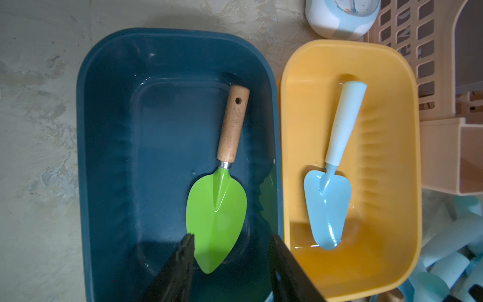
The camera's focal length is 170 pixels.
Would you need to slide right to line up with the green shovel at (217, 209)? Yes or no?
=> No.
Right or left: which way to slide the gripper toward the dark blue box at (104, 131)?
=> left
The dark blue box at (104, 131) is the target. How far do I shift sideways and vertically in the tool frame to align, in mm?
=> 118 left, 31 up
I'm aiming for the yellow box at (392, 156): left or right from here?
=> right
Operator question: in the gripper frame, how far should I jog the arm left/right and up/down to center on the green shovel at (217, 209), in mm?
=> 21 left, 62 down
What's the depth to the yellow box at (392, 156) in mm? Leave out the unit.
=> 209
